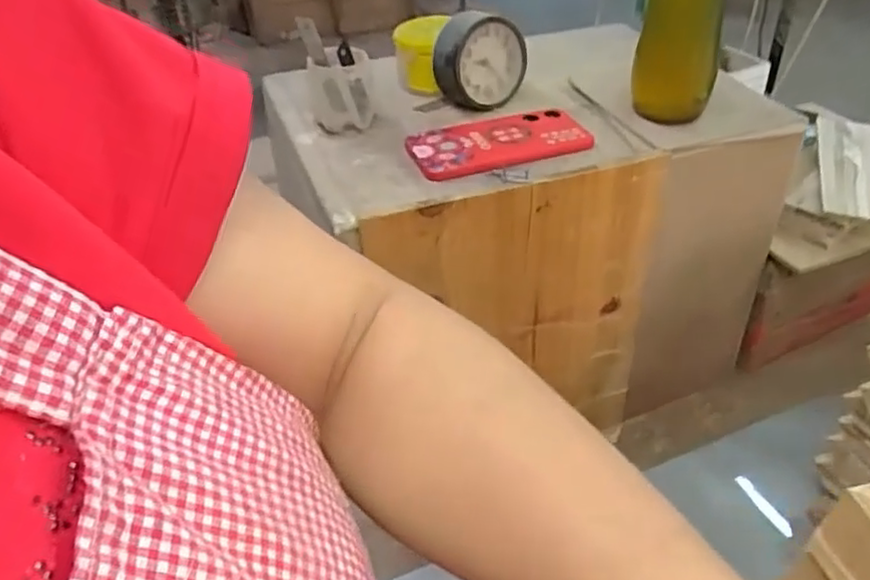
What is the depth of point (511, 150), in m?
0.611
